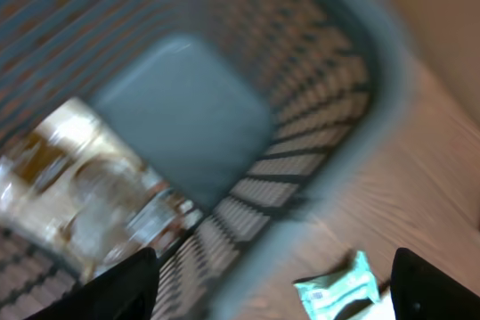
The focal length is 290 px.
Ignoring sideways offset, the teal packet seen at (329, 291) is ahead of the fingertips along the approach axis by 9.7 inches.
Ignoring sideways offset, the basket seen at (247, 88) is ahead of the fingertips along the approach axis by 15.2 inches.
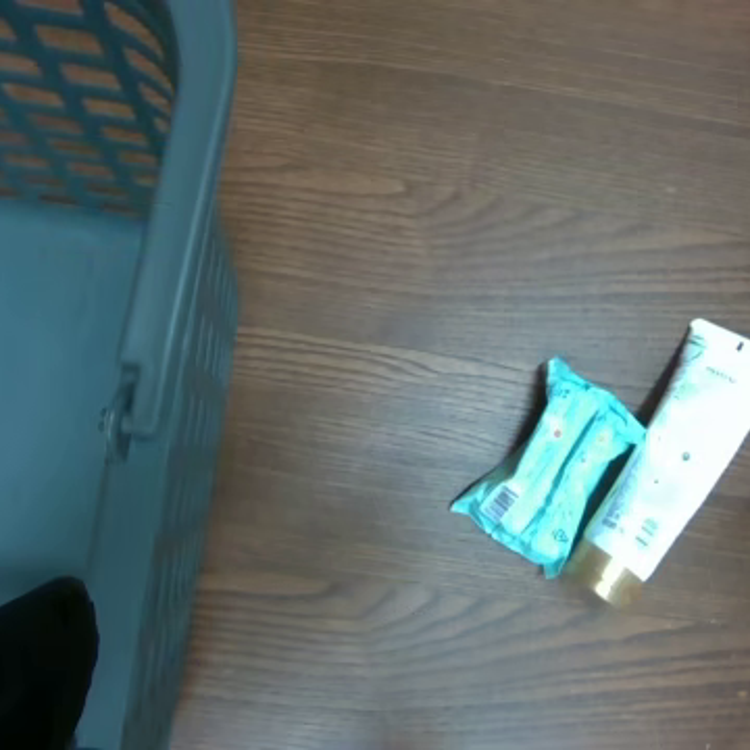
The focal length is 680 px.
Ignoring sideways offset, the teal packet seen at (523, 503) is ahead of the fingertips along the approach axis by 11.4 inches.
Ignoring sideways offset, the tube seen at (732, 376) is ahead of the fingertips along the approach axis by 13.6 inches.
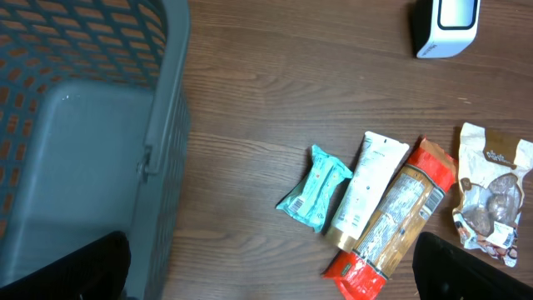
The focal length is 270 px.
Ignoring sideways offset, the tube seen at (384, 150) is ahead of the fingertips along the approach axis by 13.7 inches.
Ignoring sideways offset, the teal packet seen at (304, 204) is ahead of the fingertips along the approach axis by 11.3 inches.
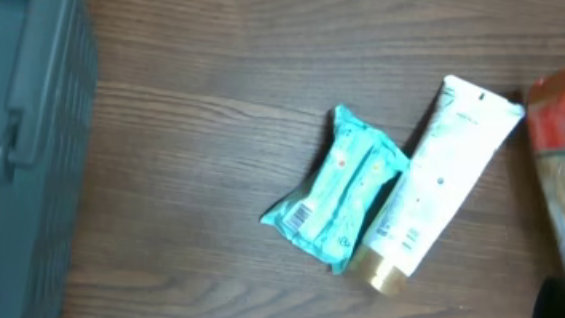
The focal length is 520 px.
Ignoring sideways offset, the teal packet seen at (316, 216) is ahead of the fingertips along the approach axis by 11.4 inches.
Ignoring sideways offset, the tube seen at (476, 117) is ahead of the fingertips along the approach axis by 13.6 inches.
